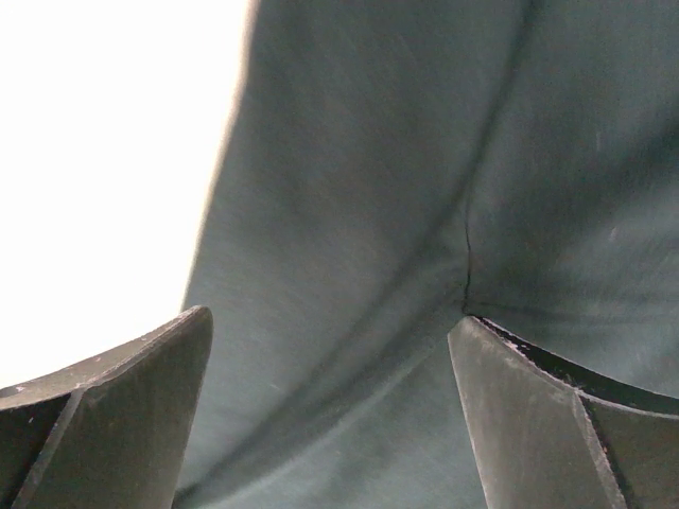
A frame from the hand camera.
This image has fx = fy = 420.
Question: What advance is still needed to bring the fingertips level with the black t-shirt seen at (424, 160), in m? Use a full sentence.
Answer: The approach depth from the fingertips to the black t-shirt seen at (424, 160) is about 0.035 metres.

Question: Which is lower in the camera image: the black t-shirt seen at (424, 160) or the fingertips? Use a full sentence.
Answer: The fingertips are lower in the camera image.

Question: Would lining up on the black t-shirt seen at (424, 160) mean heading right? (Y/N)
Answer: Y.

